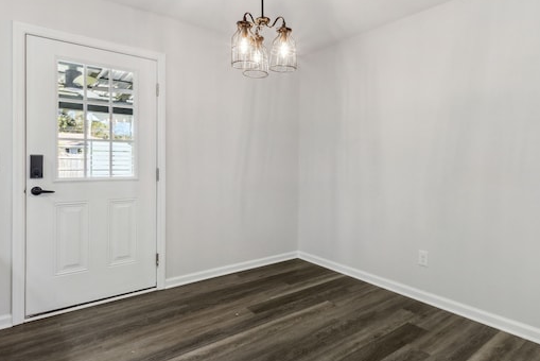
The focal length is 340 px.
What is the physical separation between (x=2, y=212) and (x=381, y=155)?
2984 millimetres

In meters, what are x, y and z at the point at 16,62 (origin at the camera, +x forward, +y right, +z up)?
(2.36, -1.74, 0.82)

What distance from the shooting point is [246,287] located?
10.3 feet

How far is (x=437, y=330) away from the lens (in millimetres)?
2331

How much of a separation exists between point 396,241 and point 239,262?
1592 mm

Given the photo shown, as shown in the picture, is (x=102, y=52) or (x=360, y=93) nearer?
(x=102, y=52)

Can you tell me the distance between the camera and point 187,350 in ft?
6.98

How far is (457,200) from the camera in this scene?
2.57 m

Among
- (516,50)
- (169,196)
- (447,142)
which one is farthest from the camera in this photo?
(169,196)

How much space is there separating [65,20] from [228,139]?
1.63m

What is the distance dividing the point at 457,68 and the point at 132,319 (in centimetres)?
308

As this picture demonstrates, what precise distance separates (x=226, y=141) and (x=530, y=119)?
98.8 inches

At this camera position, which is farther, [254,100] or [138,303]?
[254,100]

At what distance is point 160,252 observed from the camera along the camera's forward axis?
10.1 feet

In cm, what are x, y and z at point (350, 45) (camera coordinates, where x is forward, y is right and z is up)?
(334, 83, 138)

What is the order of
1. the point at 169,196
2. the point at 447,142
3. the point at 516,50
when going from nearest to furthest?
the point at 516,50
the point at 447,142
the point at 169,196

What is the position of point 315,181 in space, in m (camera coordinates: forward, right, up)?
(3.83, 0.53, 0.00)

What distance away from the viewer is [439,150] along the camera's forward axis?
8.72 ft

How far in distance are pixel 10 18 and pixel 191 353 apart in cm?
253

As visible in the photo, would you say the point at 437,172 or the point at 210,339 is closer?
the point at 210,339

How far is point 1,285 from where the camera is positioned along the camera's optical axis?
2.41 m

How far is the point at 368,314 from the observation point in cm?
258

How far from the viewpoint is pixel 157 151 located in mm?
2997
